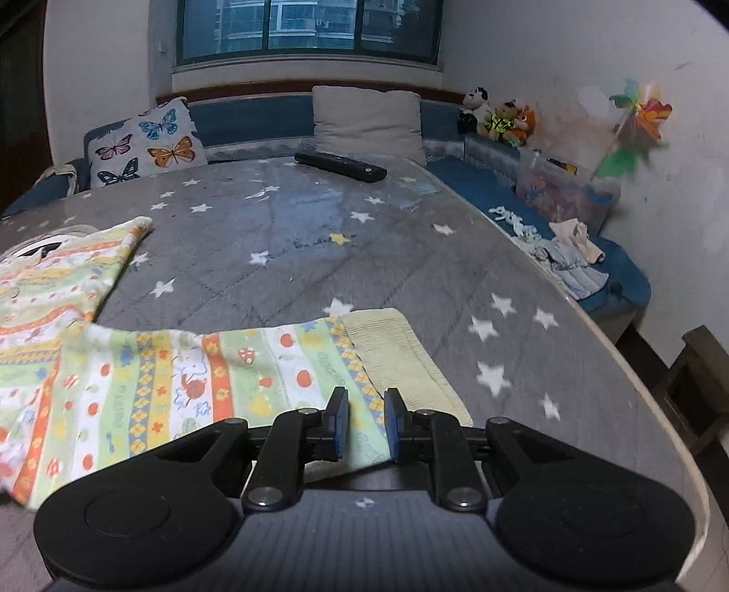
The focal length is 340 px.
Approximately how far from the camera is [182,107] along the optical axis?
1.286m

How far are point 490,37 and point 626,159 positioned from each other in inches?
54.25

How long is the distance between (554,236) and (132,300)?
125.5cm

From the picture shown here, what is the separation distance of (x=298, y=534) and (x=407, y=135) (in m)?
1.882

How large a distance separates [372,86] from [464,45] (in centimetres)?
77.6

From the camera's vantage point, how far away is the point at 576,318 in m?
0.246

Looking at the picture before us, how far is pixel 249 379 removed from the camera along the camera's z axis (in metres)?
0.173

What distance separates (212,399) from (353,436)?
0.253 feet

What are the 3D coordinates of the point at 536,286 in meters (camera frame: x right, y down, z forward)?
(0.153, -0.026, 0.275)

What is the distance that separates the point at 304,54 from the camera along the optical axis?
1.877m

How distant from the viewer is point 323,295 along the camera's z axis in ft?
0.790

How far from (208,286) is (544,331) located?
257 mm

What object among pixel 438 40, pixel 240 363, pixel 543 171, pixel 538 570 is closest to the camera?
pixel 538 570

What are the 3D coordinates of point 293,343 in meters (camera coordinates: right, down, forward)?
(-0.043, 0.017, 0.197)

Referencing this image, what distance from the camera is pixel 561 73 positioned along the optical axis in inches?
44.24

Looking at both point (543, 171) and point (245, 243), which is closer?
point (245, 243)

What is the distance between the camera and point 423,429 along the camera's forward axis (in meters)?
0.097

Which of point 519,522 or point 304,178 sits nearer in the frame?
point 519,522

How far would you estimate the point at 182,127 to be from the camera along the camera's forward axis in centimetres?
129.5

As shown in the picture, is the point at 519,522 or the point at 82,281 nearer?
the point at 519,522

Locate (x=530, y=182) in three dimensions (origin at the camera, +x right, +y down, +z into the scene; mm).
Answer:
(709, -572, 1252)

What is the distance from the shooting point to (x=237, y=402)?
161 mm

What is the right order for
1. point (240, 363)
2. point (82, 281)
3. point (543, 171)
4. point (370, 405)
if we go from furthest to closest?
1. point (543, 171)
2. point (82, 281)
3. point (240, 363)
4. point (370, 405)
